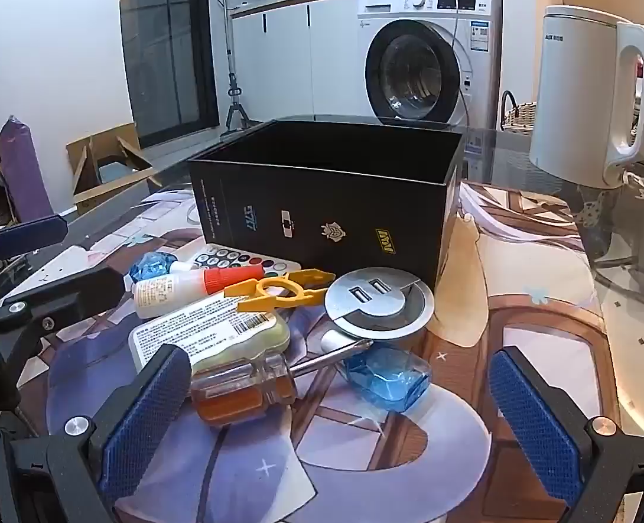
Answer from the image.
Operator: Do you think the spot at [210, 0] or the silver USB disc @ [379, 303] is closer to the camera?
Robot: The silver USB disc @ [379, 303]
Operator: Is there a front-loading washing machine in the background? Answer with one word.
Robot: Yes
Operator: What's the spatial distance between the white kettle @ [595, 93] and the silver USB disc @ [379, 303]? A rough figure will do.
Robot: 37 cm
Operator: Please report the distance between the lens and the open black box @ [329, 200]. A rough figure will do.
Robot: 21 cm
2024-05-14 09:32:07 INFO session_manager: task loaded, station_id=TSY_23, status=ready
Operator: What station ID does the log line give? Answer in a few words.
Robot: TSY_23
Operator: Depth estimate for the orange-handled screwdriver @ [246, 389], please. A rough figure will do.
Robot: 14 cm
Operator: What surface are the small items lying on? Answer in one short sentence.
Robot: They are lying on a table covered with a colourful printed mat.
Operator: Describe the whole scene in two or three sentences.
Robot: An open, empty-looking black box stands on a table, with a pile of small items in front of it, including a bottle with a red cap, a yellow clamp, a screwdriver and a round silver piece with USB ports. Black gripper fingers with blue textured pads reach in from both sides. A washing machine, white cabinets and a white kettle-like jug can be seen further back.
